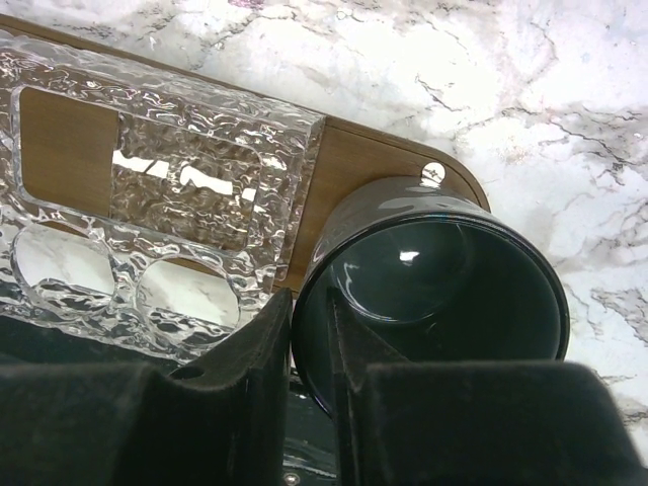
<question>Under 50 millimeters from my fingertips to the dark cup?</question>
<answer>no</answer>
